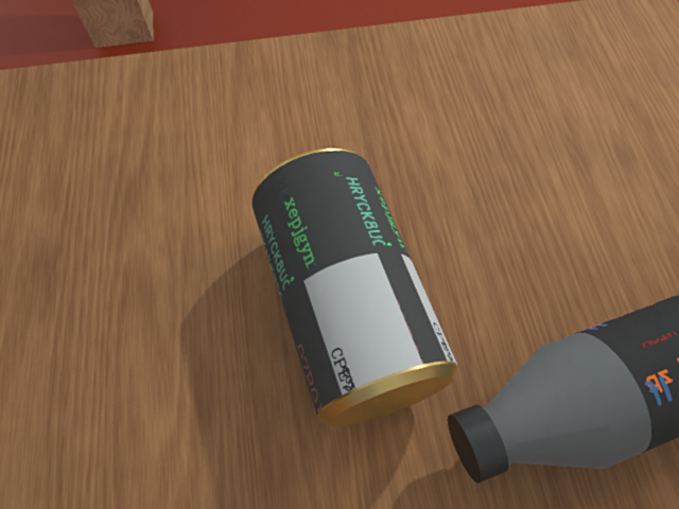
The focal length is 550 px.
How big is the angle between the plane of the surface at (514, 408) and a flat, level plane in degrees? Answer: 34 degrees
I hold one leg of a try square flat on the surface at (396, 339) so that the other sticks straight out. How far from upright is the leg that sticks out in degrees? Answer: 10 degrees
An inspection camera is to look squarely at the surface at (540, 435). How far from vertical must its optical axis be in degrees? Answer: 34 degrees
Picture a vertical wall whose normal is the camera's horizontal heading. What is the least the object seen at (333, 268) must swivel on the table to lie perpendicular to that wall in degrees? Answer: 18 degrees
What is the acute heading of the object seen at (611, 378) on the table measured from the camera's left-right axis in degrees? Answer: 20 degrees
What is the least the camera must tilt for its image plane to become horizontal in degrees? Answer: 27 degrees
